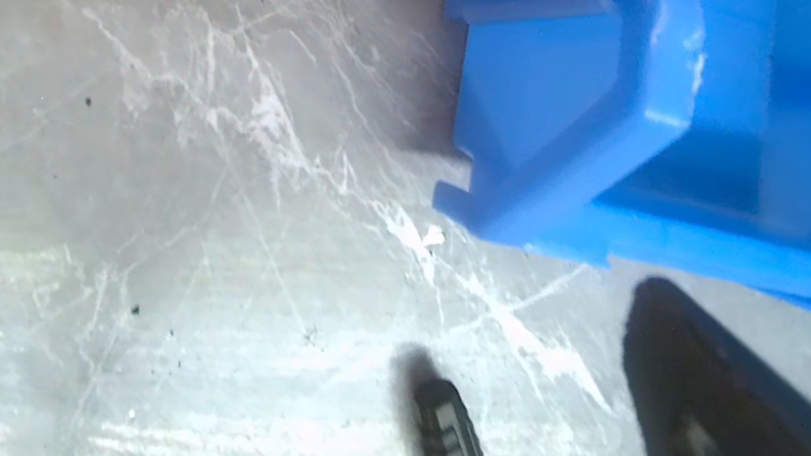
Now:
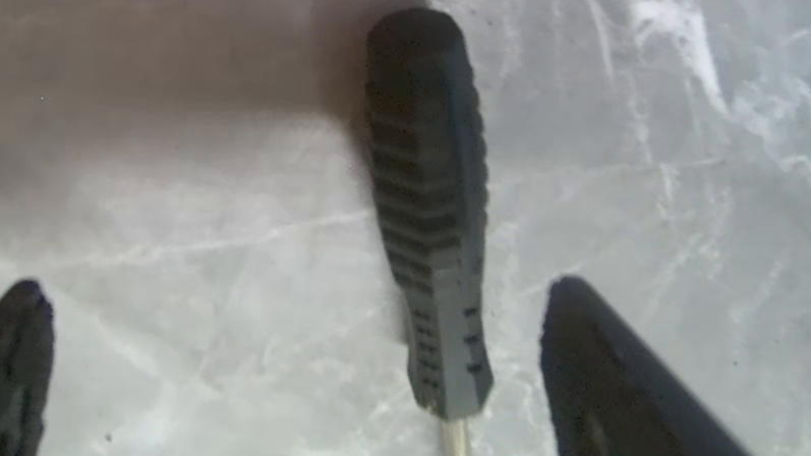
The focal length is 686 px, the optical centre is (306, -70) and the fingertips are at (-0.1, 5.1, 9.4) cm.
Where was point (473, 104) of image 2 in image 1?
[472, 430]
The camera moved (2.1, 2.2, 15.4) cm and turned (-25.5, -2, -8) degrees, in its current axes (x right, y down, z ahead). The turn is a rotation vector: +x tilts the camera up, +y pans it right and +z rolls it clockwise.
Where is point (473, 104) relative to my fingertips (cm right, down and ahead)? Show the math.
Same point in image 1: (472, 430)
Lens distortion: small, but non-square pixels can throw off triangulation
Estimated depth ~ 11.1 cm
Right of the camera ~ 2.7 cm
Down from the camera ~ 2.6 cm
From the fingertips = (right, down, depth) - fingertips = (2.7, 2.6, 11.1) - (-0.1, 5.1, 9.4) = (2.8, -2.5, 1.7) cm
Is that point where the fingertips would close? no
